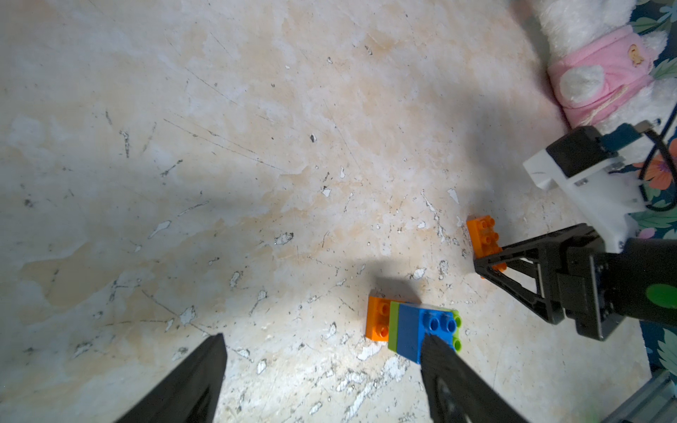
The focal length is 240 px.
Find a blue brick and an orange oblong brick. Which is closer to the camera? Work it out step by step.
Blue brick: pixel (419, 320), depth ≈ 15.4 cm
Orange oblong brick: pixel (480, 226), depth ≈ 26.6 cm
Compare the depths: 15.4 < 26.6
Closer to the camera: blue brick
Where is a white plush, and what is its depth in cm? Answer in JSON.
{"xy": [574, 21], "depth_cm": 36.2}
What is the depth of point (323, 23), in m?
0.23
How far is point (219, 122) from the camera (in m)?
0.18
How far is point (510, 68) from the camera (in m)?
0.38
